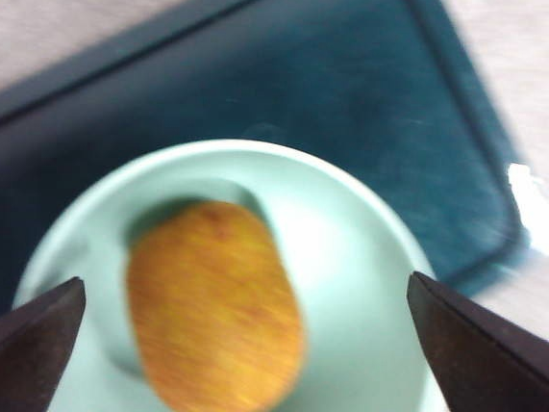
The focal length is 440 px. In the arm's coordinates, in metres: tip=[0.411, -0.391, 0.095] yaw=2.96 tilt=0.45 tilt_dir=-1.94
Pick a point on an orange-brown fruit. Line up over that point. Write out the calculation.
Orange-brown fruit: pixel (212, 306)
Where the gripper would land: (247, 279)
Error right in the picture ≈ -0.011 m
Error up in the picture ≈ -0.007 m
Picture right, in the arm's axes = (cos(yaw), sin(yaw)) = (cos(2.96), sin(2.96)) = (-0.984, 0.181)
Picture up, in the arm's axes = (-sin(yaw), cos(yaw)) = (-0.181, -0.984)
Move = error right · picture right + error up · picture up = -0.011 · (-0.984, 0.181) + (-0.007) · (-0.181, -0.984) = (0.012, 0.005) m
New position = tip + move = (0.411, -0.391) + (0.012, 0.005) = (0.423, -0.386) m
Distance to move = √(0.012² + 0.005²) = 0.013 m
Lined up before moving (within 0.02 m)? 0.013 < 0.02, so yes
